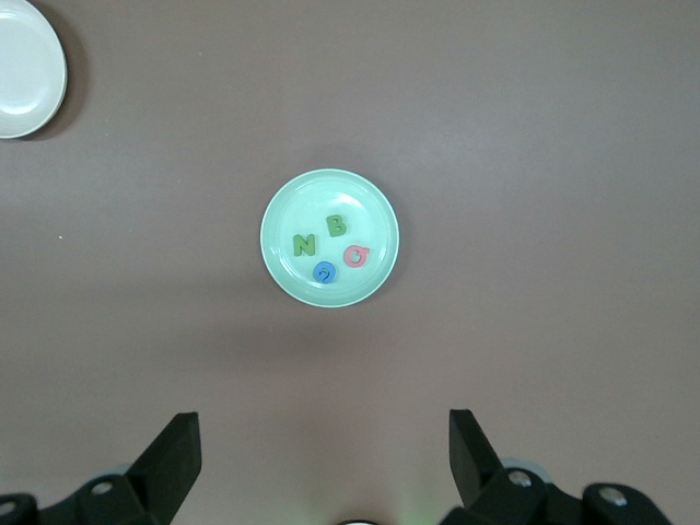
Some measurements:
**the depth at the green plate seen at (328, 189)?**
about 61.5 cm

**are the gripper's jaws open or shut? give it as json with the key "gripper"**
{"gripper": "open"}

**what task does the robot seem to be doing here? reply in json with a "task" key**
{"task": "picking up or placing small letter pieces on a plate"}

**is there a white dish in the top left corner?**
yes, part of a white dish shows in the top left corner.

